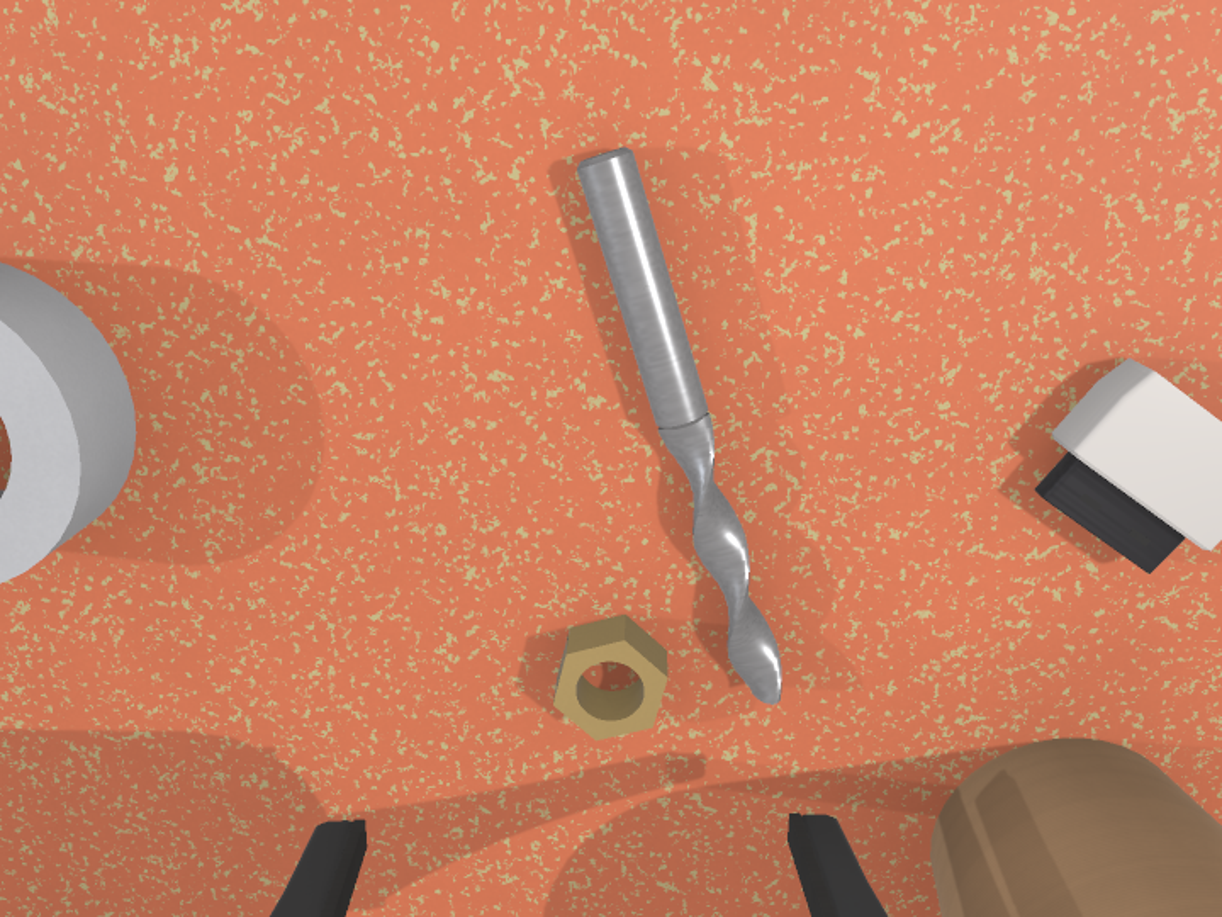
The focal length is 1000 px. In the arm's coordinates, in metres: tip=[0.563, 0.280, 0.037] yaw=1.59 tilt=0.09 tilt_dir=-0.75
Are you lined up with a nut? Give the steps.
Nut: at (605, 703)
Where the gripper would land: (587, 732)
Offset right in the picture ≈ 0.003 m
Offset up in the picture ≈ 0.010 m
Picture right, in the arm's axes = (cos(yaw), sin(yaw)) = (cos(1.59), sin(1.59)) = (-0.019, 1.000)
Picture up, in the arm's axes = (-sin(yaw), cos(yaw)) = (-1.000, -0.019)
Move = offset right × picture right + offset up × picture up = 0.003 × (-0.019, 1.000) + 0.010 × (-1.000, -0.019) = (-0.010, 0.003) m
Goal = tip + move = (0.563, 0.280) + (-0.010, 0.003) = (0.553, 0.283) m
Length of the move = √((-0.010)² + 0.003²) = 0.010 m
Lined up (within 0.02 m)? 0.010 < 0.02, so yes
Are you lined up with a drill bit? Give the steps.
Drill bit: at (678, 399)
Where the gripper would land: (587, 732)
Offset right in the picture ≈ 0.015 m
Offset up in the picture ≈ 0.072 m
Picture right, in the arm's axes = (cos(yaw), sin(yaw)) = (cos(1.59), sin(1.59)) = (-0.019, 1.000)
Picture up, in the arm's axes = (-sin(yaw), cos(yaw)) = (-1.000, -0.019)
Move = offset right × picture right + offset up × picture up = 0.015 × (-0.019, 1.000) + 0.072 × (-1.000, -0.019) = (-0.072, 0.014) m
Goal = tip + move = (0.563, 0.280) + (-0.072, 0.014) = (0.491, 0.294) m
Length of the move = √((-0.072)² + 0.014²) = 0.073 m
Lined up (within 0.02 m)? 0.073 ≥ 0.02, so no
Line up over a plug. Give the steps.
Plug: at (1139, 467)
Where the gripper would land: (587, 732)
Offset right in the picture ≈ 0.092 m
Offset up in the picture ≈ 0.062 m
Picture right, in the arm's axes = (cos(yaw), sin(yaw)) = (cos(1.59), sin(1.59)) = (-0.019, 1.000)
Picture up, in the arm's axes = (-sin(yaw), cos(yaw)) = (-1.000, -0.019)
Move = offset right × picture right + offset up × picture up = 0.092 × (-0.019, 1.000) + 0.062 × (-1.000, -0.019) = (-0.064, 0.091) m
Goal = tip + move = (0.563, 0.280) + (-0.064, 0.091) = (0.499, 0.371) m
Length of the move = √((-0.064)² + 0.091²) = 0.111 m
Lined up to begin with (within 0.02 m)? 0.111 ≥ 0.02, so no
